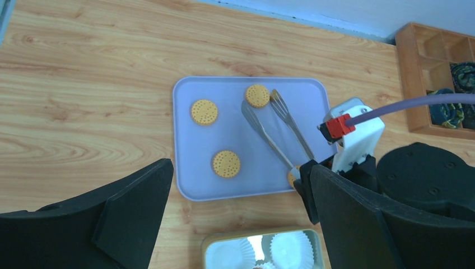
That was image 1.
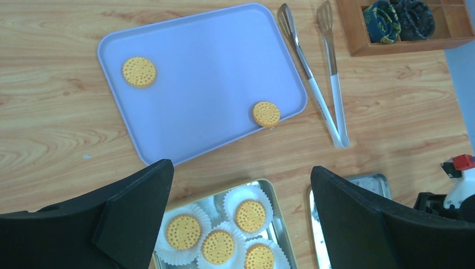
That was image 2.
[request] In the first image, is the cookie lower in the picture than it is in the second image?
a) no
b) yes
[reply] a) no
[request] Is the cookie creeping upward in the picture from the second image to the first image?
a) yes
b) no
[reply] a) yes
